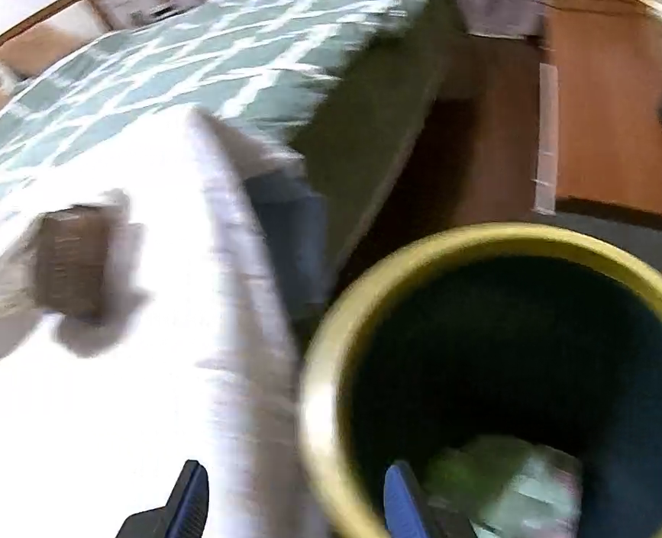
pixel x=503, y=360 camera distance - 33.0 cm
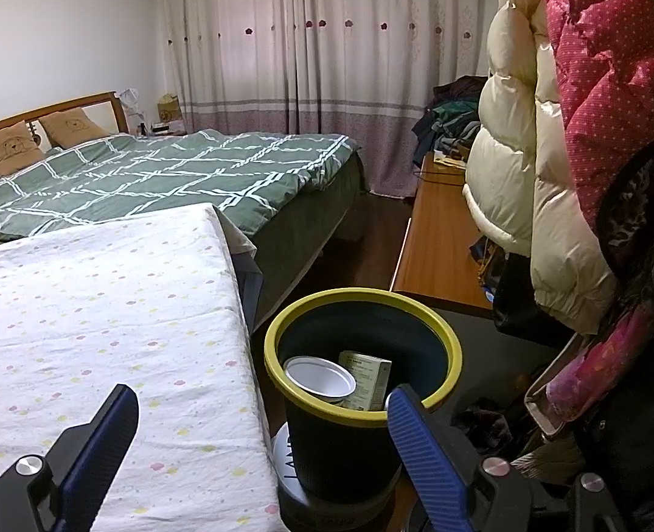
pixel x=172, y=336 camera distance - 34.4 cm
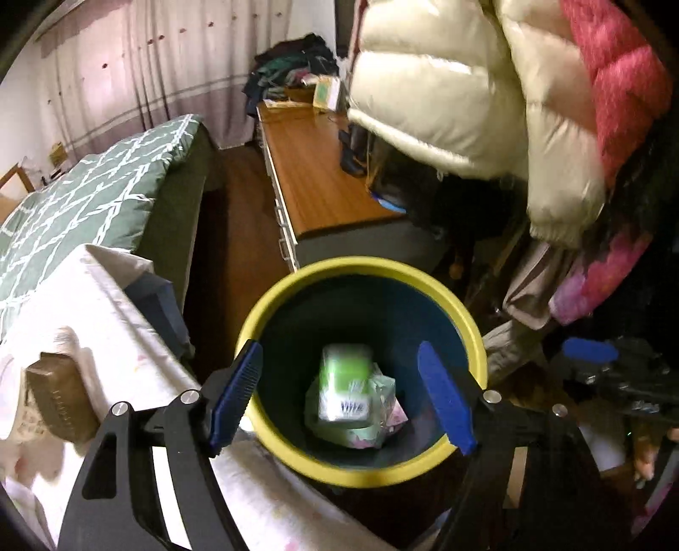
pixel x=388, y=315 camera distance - 32.5 cm
